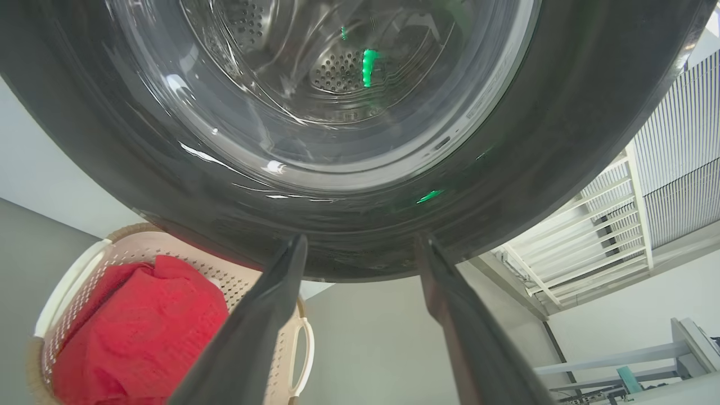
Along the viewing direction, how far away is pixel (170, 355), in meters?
0.314 meters

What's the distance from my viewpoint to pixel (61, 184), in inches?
14.7 inches

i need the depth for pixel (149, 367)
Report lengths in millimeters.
298 millimeters

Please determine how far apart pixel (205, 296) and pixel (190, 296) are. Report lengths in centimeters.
1.8 centimeters

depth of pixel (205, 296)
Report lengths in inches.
14.0 inches

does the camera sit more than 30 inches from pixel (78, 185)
No

